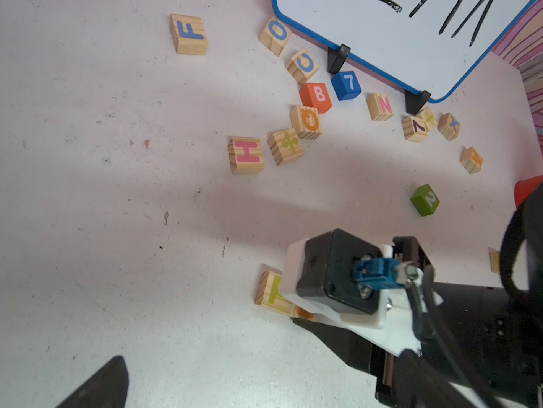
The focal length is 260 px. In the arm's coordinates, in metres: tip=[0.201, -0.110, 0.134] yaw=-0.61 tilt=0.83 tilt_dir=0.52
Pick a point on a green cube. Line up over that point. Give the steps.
Green cube: pixel (424, 198)
Where the gripper would land: (184, 333)
Error right in the picture ≈ 0.300 m
Error up in the picture ≈ 0.146 m
Picture right, in the arm's axes = (cos(yaw), sin(yaw)) = (cos(-0.61), sin(-0.61)) = (0.820, -0.573)
Picture up, in the arm's axes = (-sin(yaw), cos(yaw)) = (0.573, 0.820)
Move = error right · picture right + error up · picture up = 0.300 · (0.820, -0.573) + 0.146 · (0.573, 0.820) = (0.330, -0.052) m
Target = tip + move = (0.201, -0.110) + (0.330, -0.052) = (0.531, -0.162) m
Distance to move = √(0.330² + (-0.052)²) = 0.334 m
Lined up before the move (within 0.02 m)? 0.334 ≥ 0.02, so no
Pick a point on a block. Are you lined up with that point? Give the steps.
Block: pixel (187, 27)
Where the gripper would land: (184, 333)
Error right in the picture ≈ -0.018 m
Error up in the picture ≈ 0.260 m
Picture right, in the arm's axes = (cos(yaw), sin(yaw)) = (cos(-0.61), sin(-0.61)) = (0.820, -0.573)
Picture up, in the arm's axes = (-sin(yaw), cos(yaw)) = (0.573, 0.820)
Move = error right · picture right + error up · picture up = -0.018 · (0.820, -0.573) + 0.260 · (0.573, 0.820) = (0.134, 0.224) m
Target = tip + move = (0.201, -0.110) + (0.134, 0.224) = (0.335, 0.114) m
Distance to move = √(0.134² + 0.224²) = 0.261 m
Lined up (within 0.02 m)? 0.261 ≥ 0.02, so no
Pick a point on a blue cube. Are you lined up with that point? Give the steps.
Blue cube: pixel (345, 83)
Where the gripper would land: (184, 333)
Error right in the picture ≈ 0.177 m
Error up in the picture ≈ 0.270 m
Picture right, in the arm's axes = (cos(yaw), sin(yaw)) = (cos(-0.61), sin(-0.61)) = (0.820, -0.573)
Picture up, in the arm's axes = (-sin(yaw), cos(yaw)) = (0.573, 0.820)
Move = error right · picture right + error up · picture up = 0.177 · (0.820, -0.573) + 0.270 · (0.573, 0.820) = (0.300, 0.120) m
Target = tip + move = (0.201, -0.110) + (0.300, 0.120) = (0.501, 0.010) m
Distance to move = √(0.300² + 0.120²) = 0.323 m
Lined up (within 0.02 m)? 0.323 ≥ 0.02, so no
